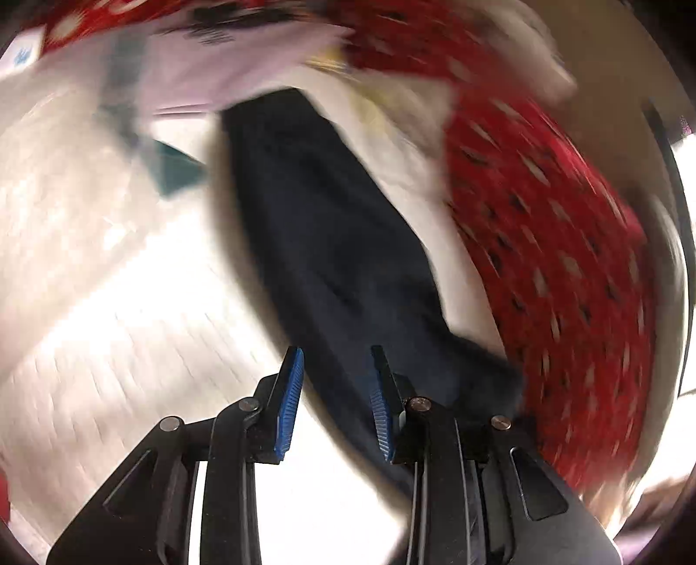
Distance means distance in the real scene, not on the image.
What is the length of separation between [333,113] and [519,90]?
0.242 metres

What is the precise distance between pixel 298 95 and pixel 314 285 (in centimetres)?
18.0

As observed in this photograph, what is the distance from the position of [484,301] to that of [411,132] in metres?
0.244

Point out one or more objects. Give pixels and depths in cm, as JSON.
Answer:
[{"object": "red patterned blanket", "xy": [566, 243], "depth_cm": 27.2}, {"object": "white quilted mattress", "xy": [108, 304], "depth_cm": 10.7}]

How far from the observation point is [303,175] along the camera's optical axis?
189 mm

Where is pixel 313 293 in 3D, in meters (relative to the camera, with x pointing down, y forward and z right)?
(0.007, 0.172, -0.022)

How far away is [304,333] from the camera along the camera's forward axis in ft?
0.546

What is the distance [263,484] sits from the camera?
133 millimetres

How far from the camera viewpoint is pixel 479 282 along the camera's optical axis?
0.340 meters

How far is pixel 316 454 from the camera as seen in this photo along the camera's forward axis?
6.31 inches

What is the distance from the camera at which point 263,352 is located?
0.157 meters

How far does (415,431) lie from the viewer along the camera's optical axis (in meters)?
0.073

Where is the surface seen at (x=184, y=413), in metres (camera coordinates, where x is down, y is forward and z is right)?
(0.074, 0.118, -0.091)

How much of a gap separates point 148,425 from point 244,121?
221mm

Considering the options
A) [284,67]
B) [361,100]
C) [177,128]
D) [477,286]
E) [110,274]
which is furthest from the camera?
[477,286]

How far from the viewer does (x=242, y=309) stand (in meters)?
0.155

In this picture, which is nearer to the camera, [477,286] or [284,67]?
[284,67]

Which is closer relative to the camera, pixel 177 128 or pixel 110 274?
pixel 110 274
